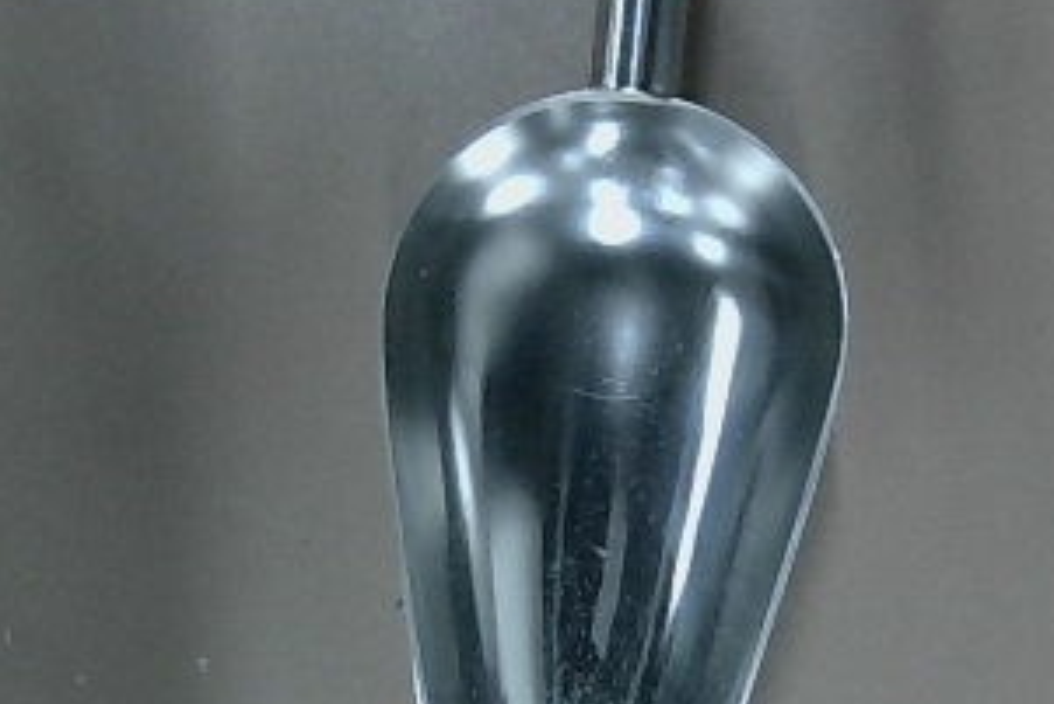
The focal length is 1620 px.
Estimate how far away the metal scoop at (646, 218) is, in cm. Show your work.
True size ≈ 8.3 cm
Edges: (414, 218), (821, 218)
Apparent size = 821 - 414 = 407 px
Distance from the camera = focal length * true size / apparent size = 1620 * 8.3 / 407 = 33.0 cm
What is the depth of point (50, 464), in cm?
36.2
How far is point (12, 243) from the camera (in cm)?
36.3
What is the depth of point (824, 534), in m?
0.377
